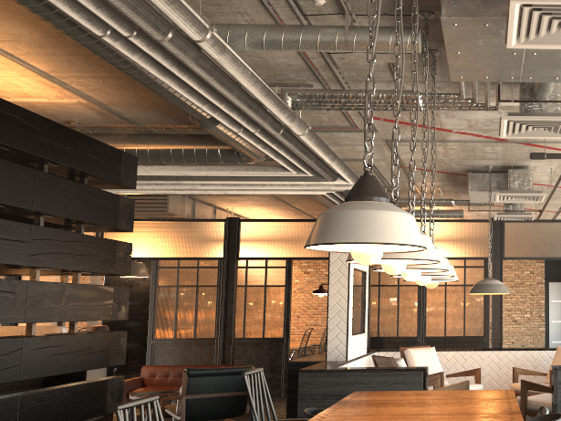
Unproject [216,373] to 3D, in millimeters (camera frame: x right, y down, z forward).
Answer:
(-601, 1690, 8453)

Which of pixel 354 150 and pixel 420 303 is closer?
pixel 354 150

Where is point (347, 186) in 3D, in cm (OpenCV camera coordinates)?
(72, -26, 858)

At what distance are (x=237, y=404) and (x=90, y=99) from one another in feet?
11.5

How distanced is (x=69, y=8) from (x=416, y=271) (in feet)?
6.42

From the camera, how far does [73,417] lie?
6.58m

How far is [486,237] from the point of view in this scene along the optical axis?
438 inches

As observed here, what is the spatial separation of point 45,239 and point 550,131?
3721mm

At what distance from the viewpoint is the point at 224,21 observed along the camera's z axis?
16.2ft

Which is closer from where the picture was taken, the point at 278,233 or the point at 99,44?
the point at 99,44

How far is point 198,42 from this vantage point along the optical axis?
4.11 meters

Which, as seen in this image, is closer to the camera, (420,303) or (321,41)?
(321,41)

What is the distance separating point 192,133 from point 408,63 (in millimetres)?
3246

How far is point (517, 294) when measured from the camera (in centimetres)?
1542

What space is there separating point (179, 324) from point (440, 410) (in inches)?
364

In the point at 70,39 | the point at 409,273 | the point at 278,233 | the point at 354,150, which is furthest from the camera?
the point at 278,233

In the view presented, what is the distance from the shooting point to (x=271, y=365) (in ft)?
42.0

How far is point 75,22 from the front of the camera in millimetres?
4361

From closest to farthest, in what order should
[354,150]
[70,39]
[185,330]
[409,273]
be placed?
[409,273], [70,39], [354,150], [185,330]

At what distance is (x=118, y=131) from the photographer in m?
8.23

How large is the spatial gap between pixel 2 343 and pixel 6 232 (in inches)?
28.5

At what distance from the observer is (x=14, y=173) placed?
19.3 ft

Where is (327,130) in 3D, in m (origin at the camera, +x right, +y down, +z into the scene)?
(0.45, -0.77, 7.56)
